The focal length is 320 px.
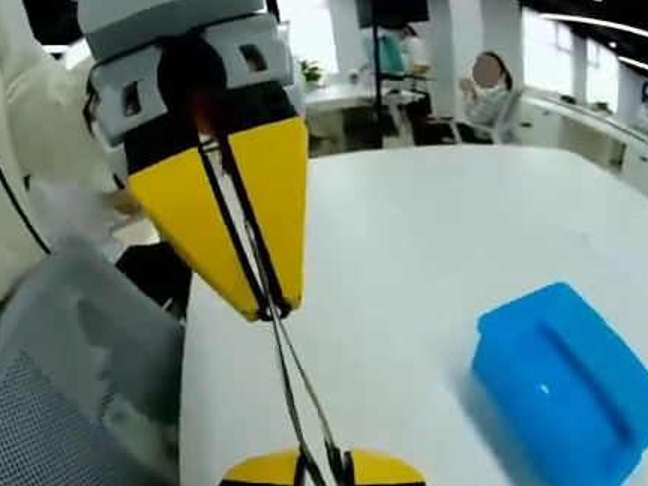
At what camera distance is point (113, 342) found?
224mm

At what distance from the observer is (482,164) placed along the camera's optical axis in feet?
2.135

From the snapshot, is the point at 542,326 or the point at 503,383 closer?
the point at 503,383

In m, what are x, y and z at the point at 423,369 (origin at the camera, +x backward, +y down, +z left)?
(-0.233, 0.100, -0.082)

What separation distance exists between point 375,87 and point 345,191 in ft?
4.572

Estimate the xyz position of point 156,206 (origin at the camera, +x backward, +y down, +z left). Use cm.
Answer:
(-7.9, -1.2, 4.6)

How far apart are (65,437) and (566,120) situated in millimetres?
3448

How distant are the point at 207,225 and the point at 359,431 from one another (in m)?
0.185

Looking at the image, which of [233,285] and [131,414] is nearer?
[233,285]

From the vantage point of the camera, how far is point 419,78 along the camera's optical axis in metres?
1.597

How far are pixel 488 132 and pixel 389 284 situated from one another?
196.2cm

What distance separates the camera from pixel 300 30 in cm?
357.8

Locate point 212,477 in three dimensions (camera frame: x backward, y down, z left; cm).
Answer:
(-16.6, 16.0, 8.0)

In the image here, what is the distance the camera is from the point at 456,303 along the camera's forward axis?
29.2 cm

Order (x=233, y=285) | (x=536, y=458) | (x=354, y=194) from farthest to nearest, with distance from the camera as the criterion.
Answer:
1. (x=354, y=194)
2. (x=536, y=458)
3. (x=233, y=285)

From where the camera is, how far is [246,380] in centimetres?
23.9

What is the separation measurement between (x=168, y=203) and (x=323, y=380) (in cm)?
20.0

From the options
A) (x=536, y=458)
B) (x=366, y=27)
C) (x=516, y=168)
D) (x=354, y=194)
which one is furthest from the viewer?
(x=366, y=27)

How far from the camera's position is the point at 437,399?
207 mm

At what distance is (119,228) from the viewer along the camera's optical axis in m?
0.888

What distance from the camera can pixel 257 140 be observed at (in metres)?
0.087

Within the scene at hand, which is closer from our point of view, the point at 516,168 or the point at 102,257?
the point at 102,257
